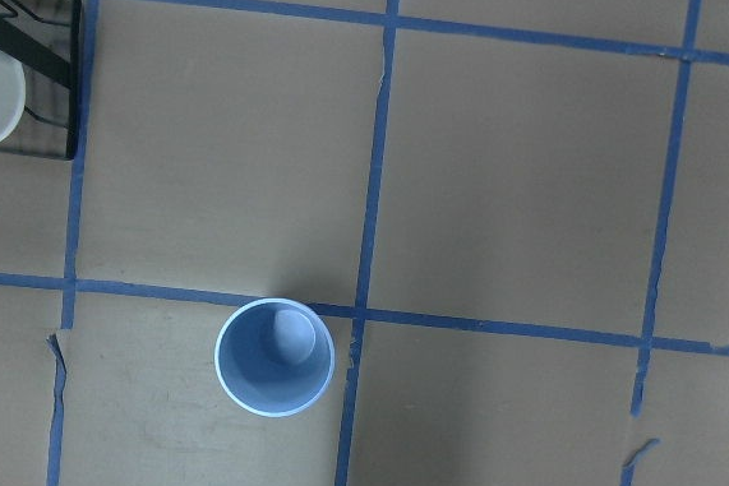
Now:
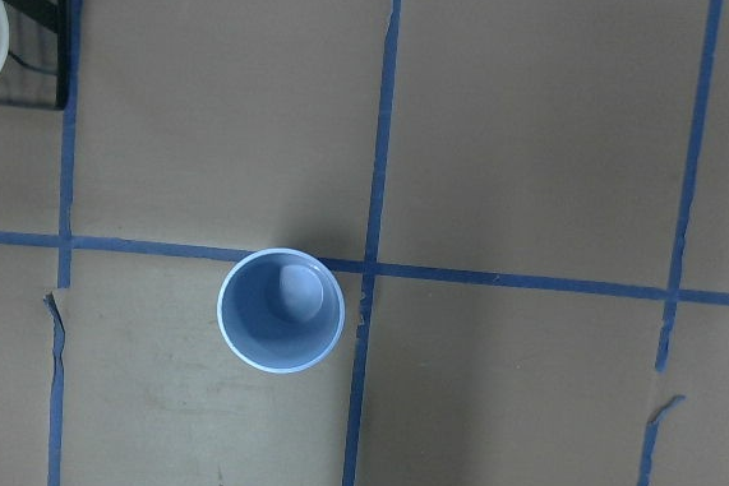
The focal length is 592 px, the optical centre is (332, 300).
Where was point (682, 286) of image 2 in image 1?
[655, 334]
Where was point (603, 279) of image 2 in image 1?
[581, 327]
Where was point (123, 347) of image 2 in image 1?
[121, 386]
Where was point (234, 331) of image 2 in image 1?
[229, 374]
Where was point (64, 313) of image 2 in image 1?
[66, 353]
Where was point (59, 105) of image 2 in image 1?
[69, 155]
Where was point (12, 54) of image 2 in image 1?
[26, 109]
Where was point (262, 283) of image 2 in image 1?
[258, 330]
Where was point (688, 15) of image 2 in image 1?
[658, 84]
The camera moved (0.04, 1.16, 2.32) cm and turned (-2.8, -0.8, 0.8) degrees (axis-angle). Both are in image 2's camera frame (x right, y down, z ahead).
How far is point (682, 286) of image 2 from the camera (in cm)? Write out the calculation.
Same point in image 1: (655, 334)
Lens distortion: small
With the camera's turn undone = (655, 334) rotated by (2.8, 0.8, -0.8) degrees = (666, 301)
Parallax in x = 666 − 682 = -16 px
Pixels from centre = 666 − 332 = 334 px
Depth = (focal length × move right − pixels from centre × move ahead) / parallax = (592 × 0.04 − 334 × 2.32) / (-16) = (23.68 − 774.88) / (-16) = -751.2 / (-16) = 47.0 cm
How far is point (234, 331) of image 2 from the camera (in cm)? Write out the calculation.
Same point in image 1: (229, 374)
Lens distortion: small
With the camera's turn undone = (229, 374) rotated by (2.8, 0.8, -0.8) degrees = (239, 346)
Parallax in y = 346 − 331 = 15 px
Pixels from centre = 346 − 300 = 46 px
Depth = (focal length × move down − pixels from centre × move ahead) / parallax = (592 × 1.16 − 46 × 2.32) / 15 = (686.72 − 106.72) / 15 = 580 / 15 = 38.7 cm
